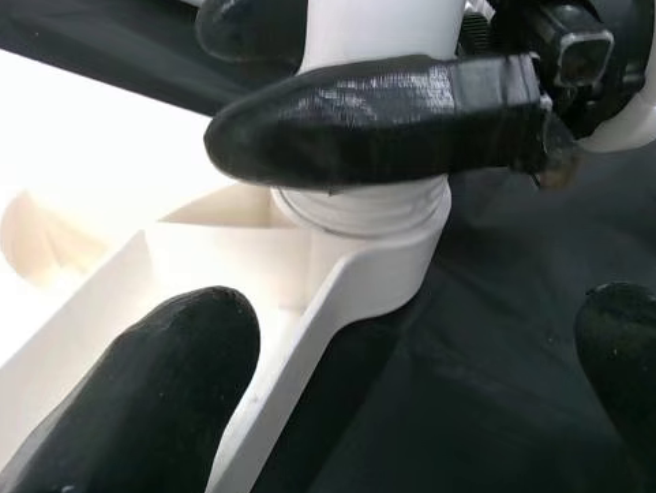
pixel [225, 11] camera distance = 17 cm
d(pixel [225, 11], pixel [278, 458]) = 13 cm
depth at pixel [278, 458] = 16 cm
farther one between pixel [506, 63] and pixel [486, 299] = pixel [486, 299]
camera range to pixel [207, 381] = 8 cm
